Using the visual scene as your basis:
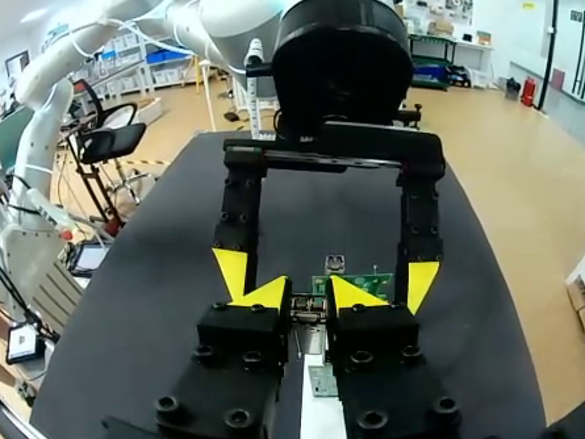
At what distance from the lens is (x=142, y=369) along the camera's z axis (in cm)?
28.8

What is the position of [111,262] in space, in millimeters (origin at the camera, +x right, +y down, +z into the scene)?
(-330, 89, 425)

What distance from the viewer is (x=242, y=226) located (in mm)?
154

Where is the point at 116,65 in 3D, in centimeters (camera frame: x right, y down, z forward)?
(-219.6, -172.9, 246.7)

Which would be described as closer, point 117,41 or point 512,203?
point 512,203

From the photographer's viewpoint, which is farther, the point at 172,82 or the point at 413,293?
the point at 172,82

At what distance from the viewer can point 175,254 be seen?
437mm

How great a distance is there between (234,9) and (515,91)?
432.3cm

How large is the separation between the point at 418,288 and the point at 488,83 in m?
4.47

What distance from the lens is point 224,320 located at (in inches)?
3.21

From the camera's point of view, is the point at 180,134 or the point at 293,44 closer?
the point at 293,44

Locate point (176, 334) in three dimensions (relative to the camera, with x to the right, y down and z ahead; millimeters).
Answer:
(-157, 159, 331)

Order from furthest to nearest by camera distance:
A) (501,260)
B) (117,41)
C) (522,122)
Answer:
(117,41)
(522,122)
(501,260)

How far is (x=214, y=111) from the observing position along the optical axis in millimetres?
2851

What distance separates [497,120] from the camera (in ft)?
7.45

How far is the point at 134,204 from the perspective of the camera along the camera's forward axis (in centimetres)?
176.8

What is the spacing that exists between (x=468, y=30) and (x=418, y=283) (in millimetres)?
4432

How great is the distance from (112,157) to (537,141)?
3624mm

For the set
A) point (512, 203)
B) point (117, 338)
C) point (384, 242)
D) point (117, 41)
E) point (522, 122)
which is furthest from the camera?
point (117, 41)

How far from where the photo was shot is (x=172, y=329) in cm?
33.6

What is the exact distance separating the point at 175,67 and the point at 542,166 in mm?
4909

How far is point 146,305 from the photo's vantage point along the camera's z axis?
1.193 feet

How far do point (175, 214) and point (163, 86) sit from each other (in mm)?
4486
